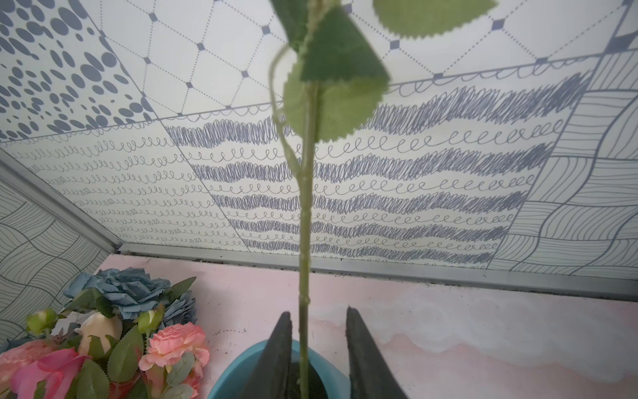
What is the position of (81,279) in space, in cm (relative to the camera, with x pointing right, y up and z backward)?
(-37.8, -12.7, -35.8)

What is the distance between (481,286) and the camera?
319 mm

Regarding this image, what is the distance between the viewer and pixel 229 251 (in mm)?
468

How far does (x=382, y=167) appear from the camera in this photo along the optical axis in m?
0.255

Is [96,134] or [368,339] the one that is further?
[96,134]

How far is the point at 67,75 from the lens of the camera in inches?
10.28

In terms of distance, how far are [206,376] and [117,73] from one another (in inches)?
14.58

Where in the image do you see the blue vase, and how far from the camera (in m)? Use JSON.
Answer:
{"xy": [234, 366], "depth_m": 0.115}

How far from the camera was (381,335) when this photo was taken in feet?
0.974

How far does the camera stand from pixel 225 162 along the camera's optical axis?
30.1cm

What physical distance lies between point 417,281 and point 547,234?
165 millimetres

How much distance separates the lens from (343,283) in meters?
0.356

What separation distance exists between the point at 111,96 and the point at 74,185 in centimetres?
28.5

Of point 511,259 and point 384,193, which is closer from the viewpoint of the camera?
point 384,193

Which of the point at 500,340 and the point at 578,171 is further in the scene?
the point at 500,340

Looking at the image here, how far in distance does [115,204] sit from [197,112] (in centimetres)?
34.2

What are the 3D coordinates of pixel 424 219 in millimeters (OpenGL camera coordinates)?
(143, -30, -294)

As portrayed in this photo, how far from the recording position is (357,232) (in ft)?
1.121
